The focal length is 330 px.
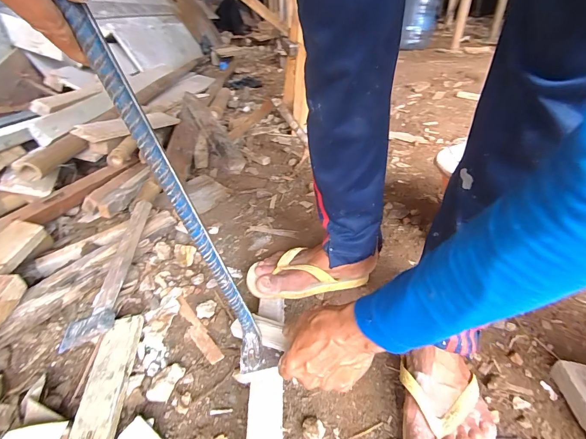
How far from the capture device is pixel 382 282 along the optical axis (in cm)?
66.0

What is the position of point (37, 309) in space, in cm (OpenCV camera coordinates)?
(-45.6, 16.1, 59.1)

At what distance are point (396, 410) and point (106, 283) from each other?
0.529m

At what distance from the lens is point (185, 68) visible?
178.6 cm

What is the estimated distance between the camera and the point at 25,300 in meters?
0.593

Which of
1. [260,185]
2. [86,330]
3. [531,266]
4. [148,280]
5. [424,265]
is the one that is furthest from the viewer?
[260,185]

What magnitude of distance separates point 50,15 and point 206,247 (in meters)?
0.230

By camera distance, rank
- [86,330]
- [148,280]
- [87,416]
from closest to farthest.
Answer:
[87,416], [86,330], [148,280]

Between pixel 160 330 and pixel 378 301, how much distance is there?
43.2 cm

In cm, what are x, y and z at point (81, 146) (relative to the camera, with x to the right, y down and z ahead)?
(-54.9, -19.0, 86.1)

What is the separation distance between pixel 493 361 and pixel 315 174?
1.290 ft

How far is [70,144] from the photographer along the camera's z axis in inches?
32.94

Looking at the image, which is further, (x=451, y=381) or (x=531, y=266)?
(x=451, y=381)

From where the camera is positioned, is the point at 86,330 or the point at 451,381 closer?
the point at 451,381

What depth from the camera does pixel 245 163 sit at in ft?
3.469

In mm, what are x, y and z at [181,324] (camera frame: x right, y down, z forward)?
(-199, 188, 593)

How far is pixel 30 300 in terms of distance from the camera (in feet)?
1.965

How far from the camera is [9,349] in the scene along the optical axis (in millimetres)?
564

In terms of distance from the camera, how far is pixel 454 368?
44.2 cm

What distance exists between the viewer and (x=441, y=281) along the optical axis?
23.8 centimetres

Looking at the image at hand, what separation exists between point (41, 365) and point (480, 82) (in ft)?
6.270

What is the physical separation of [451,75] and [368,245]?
5.045 feet

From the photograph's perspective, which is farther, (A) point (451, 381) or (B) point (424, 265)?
(A) point (451, 381)
